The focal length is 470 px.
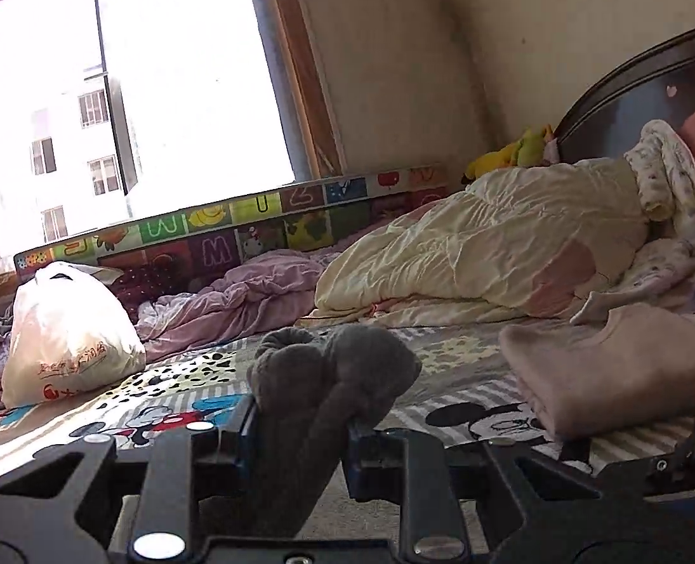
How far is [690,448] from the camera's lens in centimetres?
14.7

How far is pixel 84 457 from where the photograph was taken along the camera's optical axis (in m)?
0.082

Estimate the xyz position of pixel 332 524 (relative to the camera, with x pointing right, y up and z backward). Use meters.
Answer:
(-0.008, -0.197, -0.349)

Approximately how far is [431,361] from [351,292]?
0.439 metres

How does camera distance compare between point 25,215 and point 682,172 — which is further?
point 25,215

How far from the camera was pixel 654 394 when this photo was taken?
37.8 centimetres

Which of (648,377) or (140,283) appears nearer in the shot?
(648,377)

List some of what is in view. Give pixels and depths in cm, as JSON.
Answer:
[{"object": "grey clothing", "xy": [329, 385], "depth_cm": 14.5}]

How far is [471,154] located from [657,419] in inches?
67.02

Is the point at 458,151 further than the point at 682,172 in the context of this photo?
Yes

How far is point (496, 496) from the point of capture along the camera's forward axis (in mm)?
84

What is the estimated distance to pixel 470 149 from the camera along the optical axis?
75.63 inches

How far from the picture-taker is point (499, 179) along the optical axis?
3.518 ft

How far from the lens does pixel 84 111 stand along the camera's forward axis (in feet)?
5.259

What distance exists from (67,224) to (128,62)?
2.335 ft

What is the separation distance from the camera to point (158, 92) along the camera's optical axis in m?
1.681

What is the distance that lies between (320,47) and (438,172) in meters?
0.691

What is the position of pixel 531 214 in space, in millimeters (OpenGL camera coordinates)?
(376, 139, -906)
